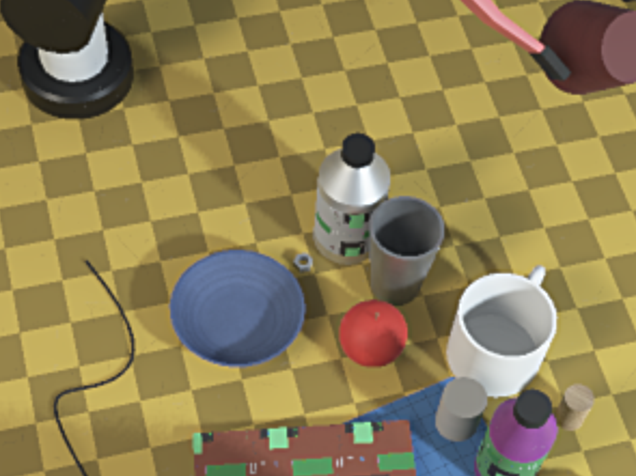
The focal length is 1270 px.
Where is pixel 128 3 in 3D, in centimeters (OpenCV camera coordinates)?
(-20.7, -25.5, 141.2)

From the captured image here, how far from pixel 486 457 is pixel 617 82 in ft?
1.121

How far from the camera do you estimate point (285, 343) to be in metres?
1.170

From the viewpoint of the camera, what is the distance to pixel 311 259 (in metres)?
1.237

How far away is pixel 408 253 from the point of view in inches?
48.26

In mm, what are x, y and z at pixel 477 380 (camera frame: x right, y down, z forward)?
(146, 130, 1158)

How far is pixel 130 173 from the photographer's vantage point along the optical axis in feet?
4.235

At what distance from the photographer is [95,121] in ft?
4.342

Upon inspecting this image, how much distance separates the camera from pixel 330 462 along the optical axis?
111.9 centimetres

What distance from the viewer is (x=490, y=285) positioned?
116.8 cm

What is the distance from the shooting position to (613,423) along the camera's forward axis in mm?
1167

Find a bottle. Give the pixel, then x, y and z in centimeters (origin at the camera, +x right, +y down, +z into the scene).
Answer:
(350,199), at (2.9, -3.5, 115.8)
